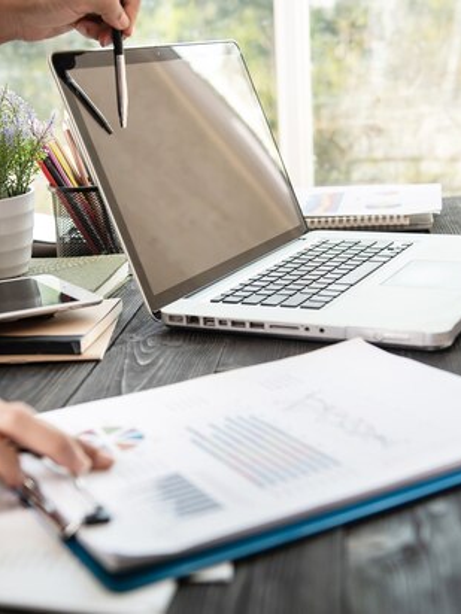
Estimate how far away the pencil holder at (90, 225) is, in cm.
133.7
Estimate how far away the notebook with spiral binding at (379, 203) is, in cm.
144.3
